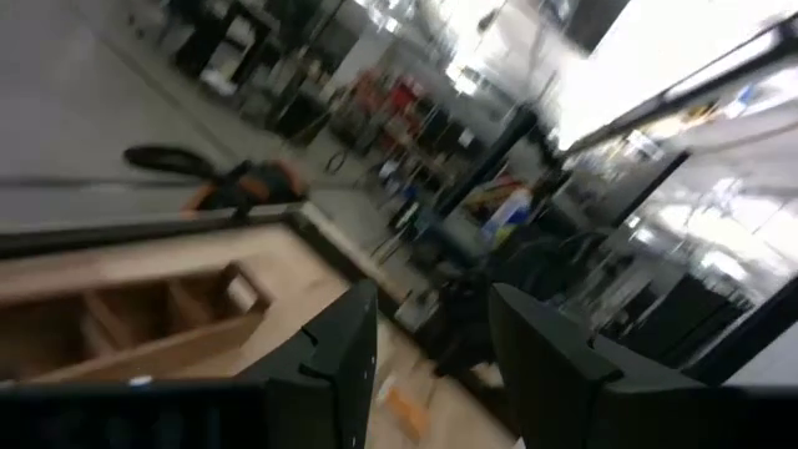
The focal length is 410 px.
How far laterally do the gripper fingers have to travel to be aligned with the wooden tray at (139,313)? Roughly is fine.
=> Left 24 centimetres
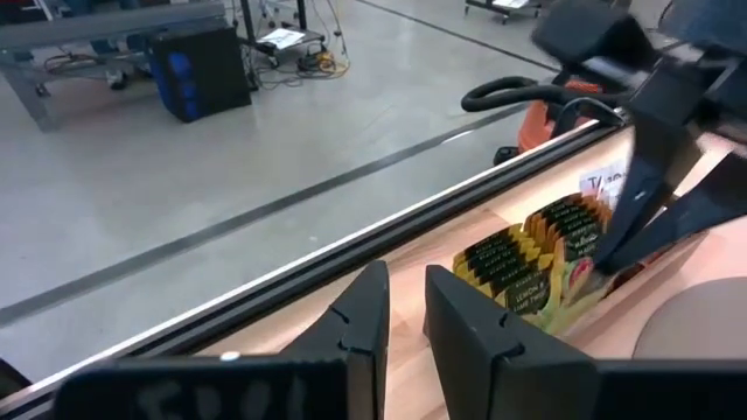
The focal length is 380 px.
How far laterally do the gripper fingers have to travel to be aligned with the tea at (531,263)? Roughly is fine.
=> Right 9 centimetres
